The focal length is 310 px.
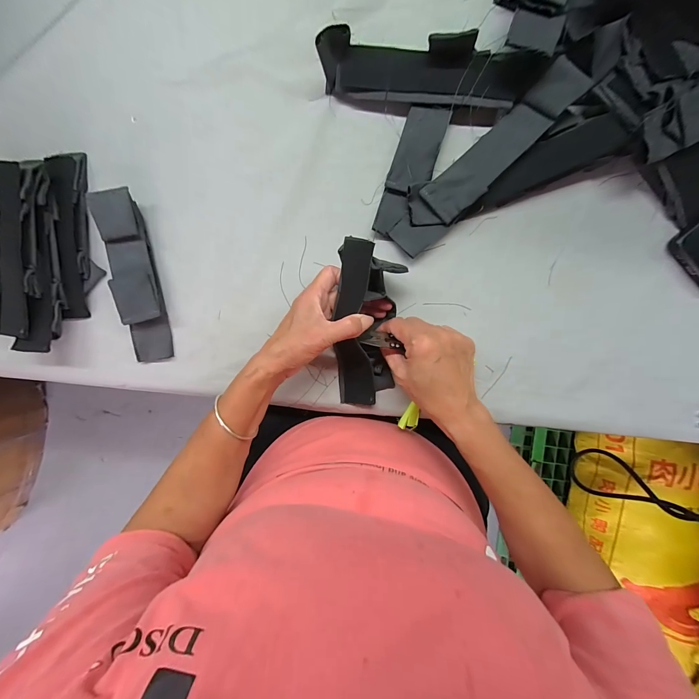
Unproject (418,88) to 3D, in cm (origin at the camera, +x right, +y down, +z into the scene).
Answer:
(7.3, -27.6, 33.0)

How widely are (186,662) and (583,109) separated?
1.813 feet

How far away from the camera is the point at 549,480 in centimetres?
96.8

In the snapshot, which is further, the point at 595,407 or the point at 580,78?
the point at 595,407

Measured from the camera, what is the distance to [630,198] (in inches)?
13.27

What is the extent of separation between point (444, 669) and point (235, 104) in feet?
1.733

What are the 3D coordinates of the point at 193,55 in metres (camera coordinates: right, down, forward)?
(-0.181, -0.341, 0.362)

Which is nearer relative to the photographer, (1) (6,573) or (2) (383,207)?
(2) (383,207)

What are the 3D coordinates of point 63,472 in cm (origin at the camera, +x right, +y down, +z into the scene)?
(-117.1, 50.2, 127.8)

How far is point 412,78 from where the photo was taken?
0.328 m

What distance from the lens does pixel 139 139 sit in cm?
37.3

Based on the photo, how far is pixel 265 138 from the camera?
1.191 ft

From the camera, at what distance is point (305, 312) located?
0.992ft

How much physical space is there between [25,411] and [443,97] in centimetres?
163.0

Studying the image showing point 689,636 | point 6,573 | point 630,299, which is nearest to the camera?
point 630,299

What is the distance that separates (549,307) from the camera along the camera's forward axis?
1.155ft

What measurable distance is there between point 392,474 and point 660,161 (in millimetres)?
412

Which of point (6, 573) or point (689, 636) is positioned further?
point (6, 573)

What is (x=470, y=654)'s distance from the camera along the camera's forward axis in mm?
173

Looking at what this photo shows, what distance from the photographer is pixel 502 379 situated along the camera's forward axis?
36.1 cm

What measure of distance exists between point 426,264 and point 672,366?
0.297m

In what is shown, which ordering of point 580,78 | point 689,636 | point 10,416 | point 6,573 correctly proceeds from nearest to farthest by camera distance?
point 580,78 < point 689,636 < point 10,416 < point 6,573

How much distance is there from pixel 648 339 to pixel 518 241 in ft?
0.599
